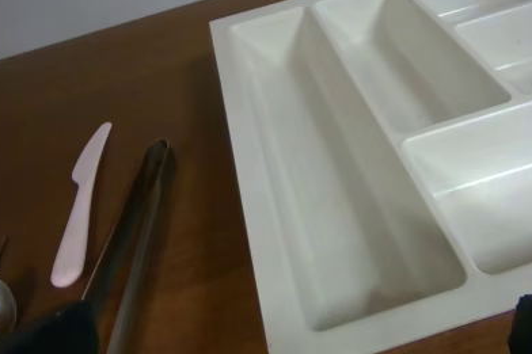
| the white plastic knife at (68, 265) left-right relation to gripper | left |
| the white plastic knife at (68, 265) camera depth | 29.2 centimetres |
